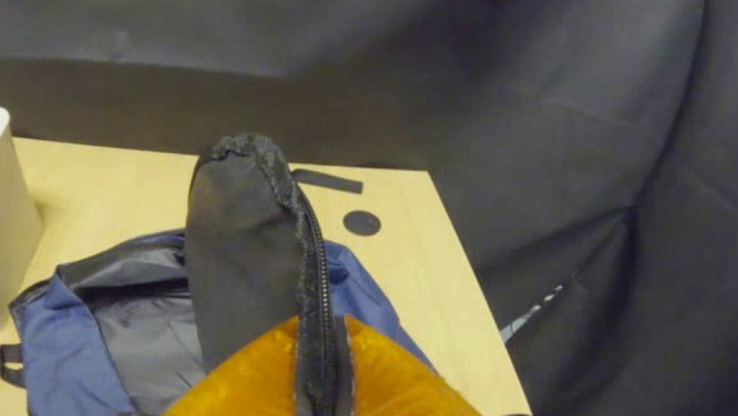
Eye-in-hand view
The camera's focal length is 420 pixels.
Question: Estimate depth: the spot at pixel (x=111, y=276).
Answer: 37.7 centimeters.

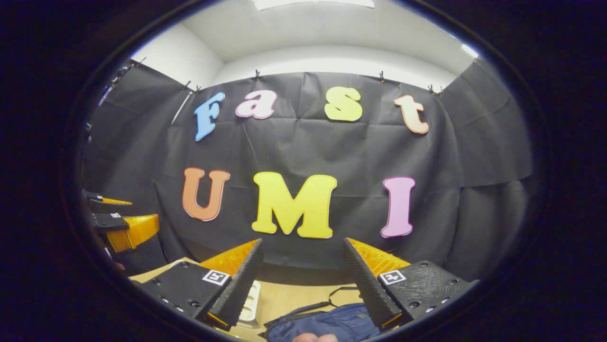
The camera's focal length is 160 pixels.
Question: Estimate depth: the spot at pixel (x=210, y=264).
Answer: 8.5 centimeters.

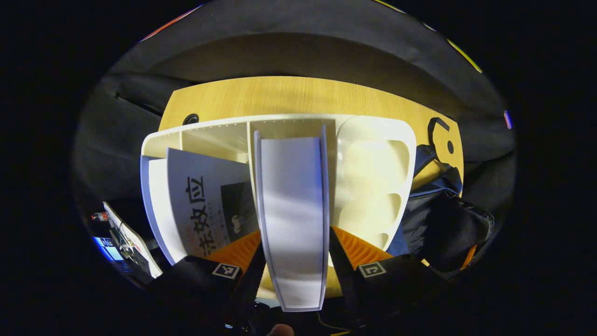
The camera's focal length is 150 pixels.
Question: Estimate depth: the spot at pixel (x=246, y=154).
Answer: 27.7 centimeters.

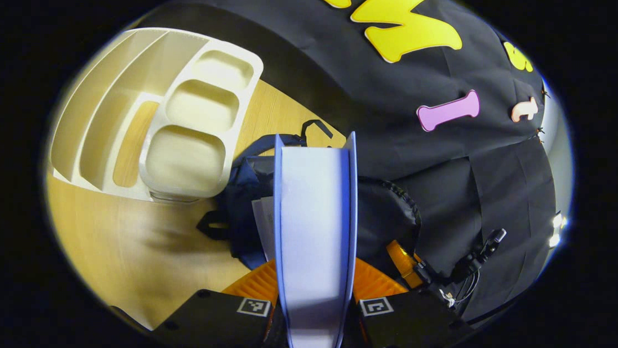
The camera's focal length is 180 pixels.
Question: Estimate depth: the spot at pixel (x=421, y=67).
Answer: 33.1 centimeters.

